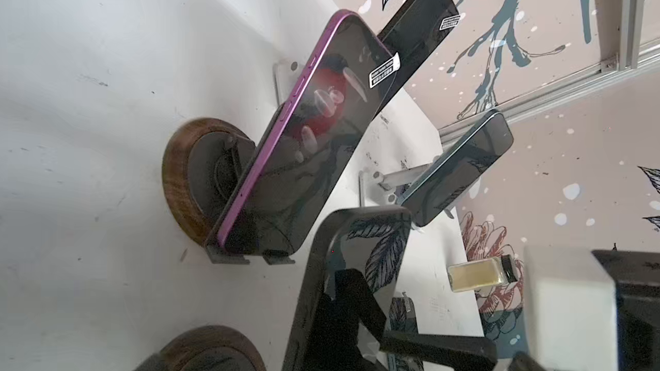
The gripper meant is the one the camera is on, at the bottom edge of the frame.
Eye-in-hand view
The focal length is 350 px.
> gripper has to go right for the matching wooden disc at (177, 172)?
No
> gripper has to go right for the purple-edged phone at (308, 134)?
No
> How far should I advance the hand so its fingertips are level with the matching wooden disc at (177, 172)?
13.2 centimetres.
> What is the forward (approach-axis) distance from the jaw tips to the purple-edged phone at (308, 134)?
Approx. 12.6 centimetres.
